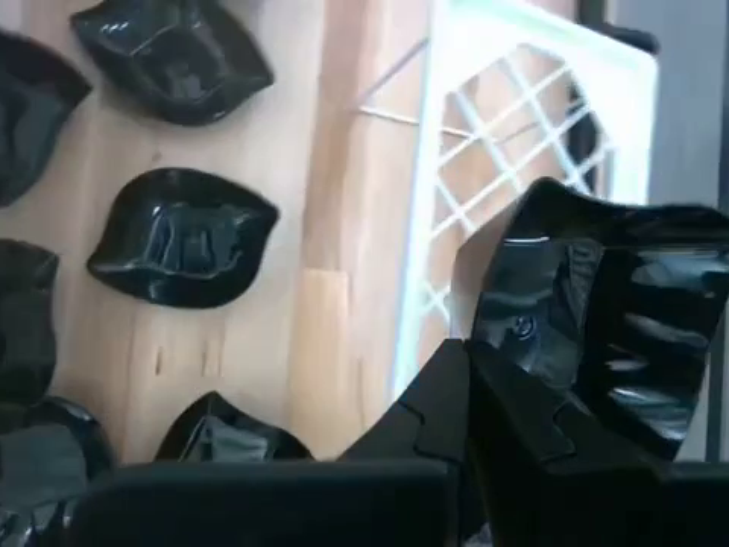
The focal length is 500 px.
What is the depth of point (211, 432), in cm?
30.2
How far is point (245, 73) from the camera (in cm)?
32.2
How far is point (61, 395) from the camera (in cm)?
29.4
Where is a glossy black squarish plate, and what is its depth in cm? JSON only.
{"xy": [178, 256], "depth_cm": 30.3}
